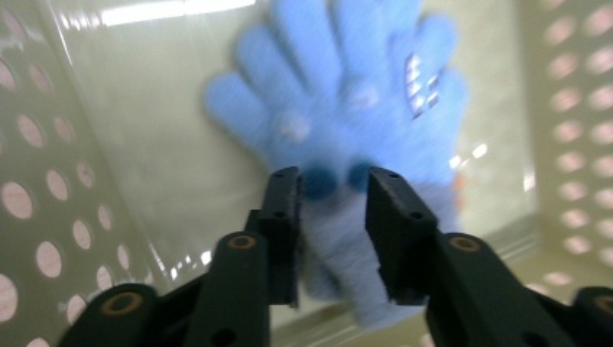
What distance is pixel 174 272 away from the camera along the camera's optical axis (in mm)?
137

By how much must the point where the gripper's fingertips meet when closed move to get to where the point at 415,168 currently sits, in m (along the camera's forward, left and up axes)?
(0.001, -0.030, 0.009)

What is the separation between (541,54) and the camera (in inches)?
5.67

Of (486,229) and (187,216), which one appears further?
(486,229)

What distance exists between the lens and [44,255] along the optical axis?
0.07 meters

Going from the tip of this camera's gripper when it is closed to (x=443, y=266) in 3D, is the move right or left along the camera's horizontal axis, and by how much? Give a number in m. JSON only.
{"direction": "right", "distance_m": 0.018}

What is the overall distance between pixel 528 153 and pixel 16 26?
21.9 centimetres

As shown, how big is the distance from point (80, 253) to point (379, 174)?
8.9cm

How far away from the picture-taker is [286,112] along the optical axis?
0.401 ft

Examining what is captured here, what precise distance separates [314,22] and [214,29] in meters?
0.04

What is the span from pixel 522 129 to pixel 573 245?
0.215 ft

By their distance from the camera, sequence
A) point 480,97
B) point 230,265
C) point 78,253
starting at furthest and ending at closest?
point 480,97, point 78,253, point 230,265

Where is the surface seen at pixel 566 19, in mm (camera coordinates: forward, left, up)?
(130, -108, 65)

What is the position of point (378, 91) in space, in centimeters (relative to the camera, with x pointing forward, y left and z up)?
(12.2, -2.8, 3.2)

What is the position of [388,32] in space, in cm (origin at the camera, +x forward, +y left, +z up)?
(12.2, -3.2, 5.5)

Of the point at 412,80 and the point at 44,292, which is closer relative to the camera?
the point at 44,292

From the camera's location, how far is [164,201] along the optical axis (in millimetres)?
130

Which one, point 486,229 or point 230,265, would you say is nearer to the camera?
point 230,265

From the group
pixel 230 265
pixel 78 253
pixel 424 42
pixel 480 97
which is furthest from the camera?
pixel 480 97

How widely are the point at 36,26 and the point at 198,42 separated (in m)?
0.05

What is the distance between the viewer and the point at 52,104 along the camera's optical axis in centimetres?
9.6

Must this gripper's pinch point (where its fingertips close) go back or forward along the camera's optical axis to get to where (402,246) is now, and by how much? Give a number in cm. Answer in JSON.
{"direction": "back", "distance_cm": 4.0}

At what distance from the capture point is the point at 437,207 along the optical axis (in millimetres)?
114

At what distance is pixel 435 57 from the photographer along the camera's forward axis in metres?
0.11

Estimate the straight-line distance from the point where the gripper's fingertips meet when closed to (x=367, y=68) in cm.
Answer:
5.1

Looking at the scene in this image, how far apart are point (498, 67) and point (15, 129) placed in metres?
0.19

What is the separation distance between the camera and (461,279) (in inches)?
2.22
